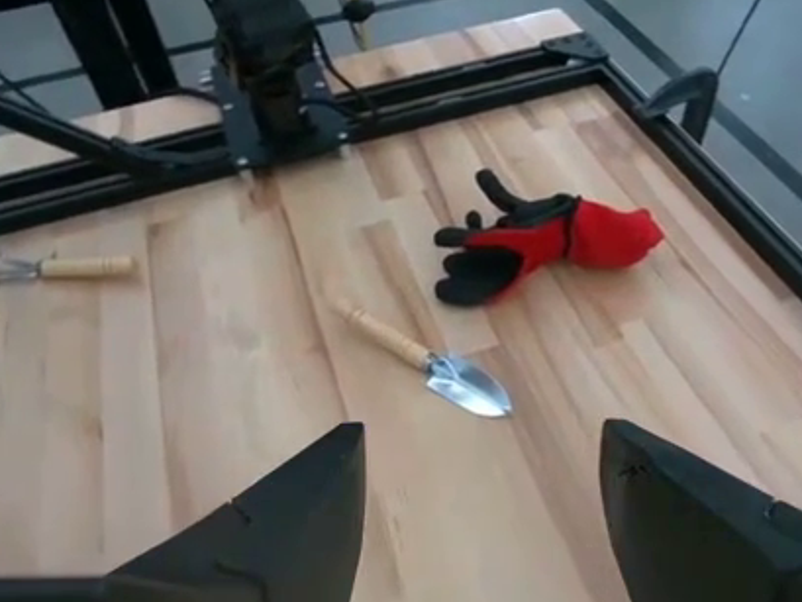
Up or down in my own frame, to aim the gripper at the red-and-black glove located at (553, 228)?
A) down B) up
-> A) down
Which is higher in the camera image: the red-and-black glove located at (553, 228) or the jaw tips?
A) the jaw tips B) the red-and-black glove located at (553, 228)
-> B) the red-and-black glove located at (553, 228)
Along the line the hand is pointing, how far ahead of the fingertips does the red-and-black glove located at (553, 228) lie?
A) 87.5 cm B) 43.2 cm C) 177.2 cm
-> B) 43.2 cm
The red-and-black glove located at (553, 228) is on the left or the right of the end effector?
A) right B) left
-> A) right
